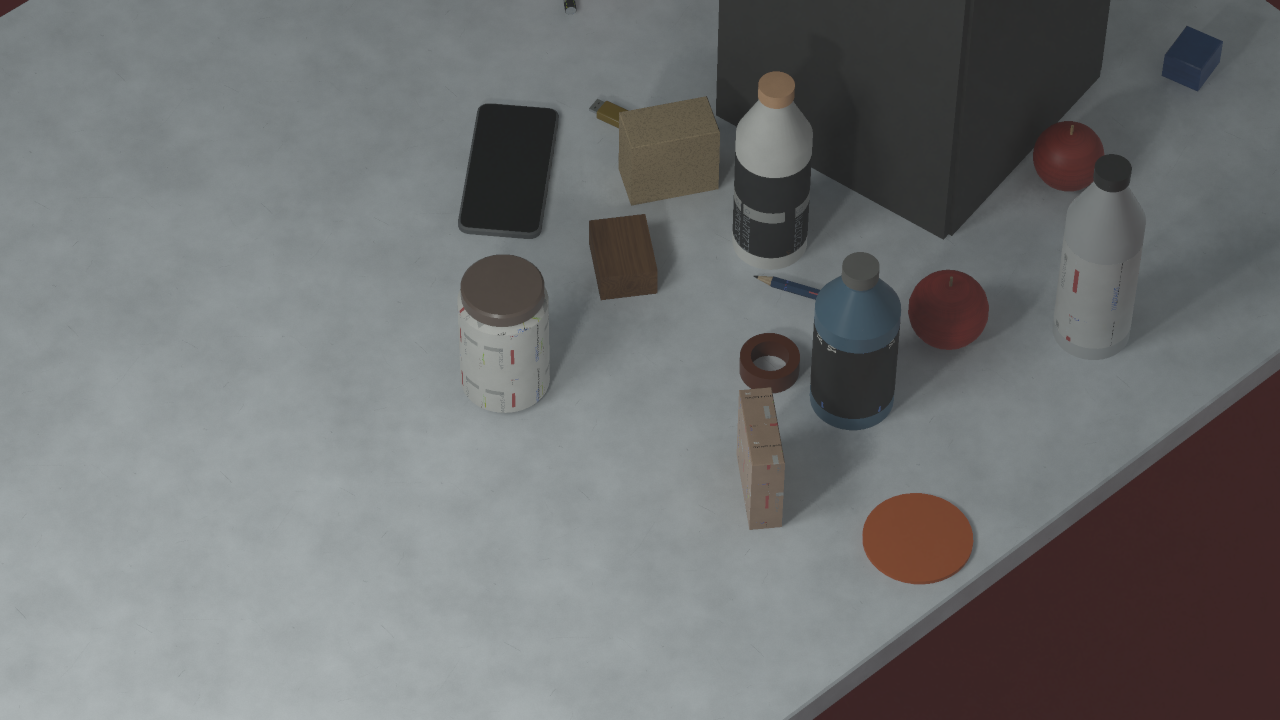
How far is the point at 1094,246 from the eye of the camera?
11.340 ft

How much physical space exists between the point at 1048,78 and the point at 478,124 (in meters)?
0.50

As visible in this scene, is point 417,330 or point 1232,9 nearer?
point 417,330

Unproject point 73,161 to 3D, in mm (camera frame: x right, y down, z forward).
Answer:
(-492, -172, 3700)

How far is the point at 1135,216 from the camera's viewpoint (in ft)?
11.34

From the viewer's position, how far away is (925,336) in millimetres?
3544

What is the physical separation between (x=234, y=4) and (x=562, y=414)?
55.8 centimetres

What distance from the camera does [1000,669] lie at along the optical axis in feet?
14.43

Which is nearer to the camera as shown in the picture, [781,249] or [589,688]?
[589,688]

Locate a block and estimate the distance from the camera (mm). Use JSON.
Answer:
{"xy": [1192, 58], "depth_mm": 3746}

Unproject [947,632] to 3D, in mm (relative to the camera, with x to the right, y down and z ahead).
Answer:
(320, 283, 4429)

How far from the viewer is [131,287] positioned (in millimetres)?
3609

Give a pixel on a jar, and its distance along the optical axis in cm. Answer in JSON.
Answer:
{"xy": [503, 333], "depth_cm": 344.0}

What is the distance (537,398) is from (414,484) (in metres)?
0.13

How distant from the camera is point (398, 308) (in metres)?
3.60

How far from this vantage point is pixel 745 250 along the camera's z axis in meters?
3.62

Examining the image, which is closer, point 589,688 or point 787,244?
point 589,688

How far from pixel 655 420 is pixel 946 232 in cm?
32.1

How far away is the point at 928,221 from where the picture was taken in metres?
3.65
